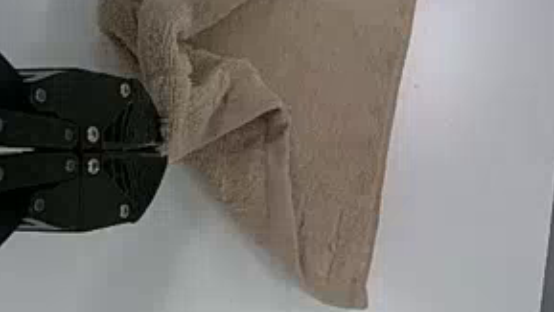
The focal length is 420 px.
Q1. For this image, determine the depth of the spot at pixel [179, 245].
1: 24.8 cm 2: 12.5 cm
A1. 1: 24.8 cm

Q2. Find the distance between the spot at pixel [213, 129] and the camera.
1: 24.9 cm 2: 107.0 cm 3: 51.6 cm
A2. 1: 24.9 cm

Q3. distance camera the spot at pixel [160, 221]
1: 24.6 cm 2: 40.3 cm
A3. 1: 24.6 cm

